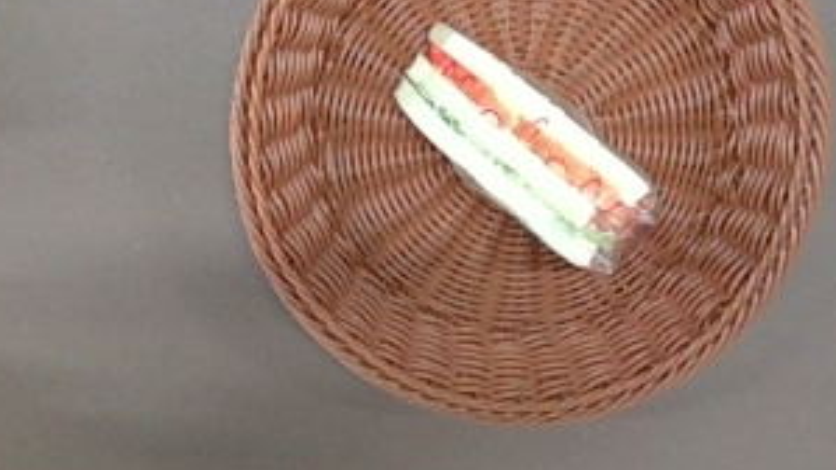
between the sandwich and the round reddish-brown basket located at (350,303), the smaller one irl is the sandwich.
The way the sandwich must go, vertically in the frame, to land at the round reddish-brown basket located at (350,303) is down.
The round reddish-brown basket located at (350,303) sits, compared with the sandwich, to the left in the photo.
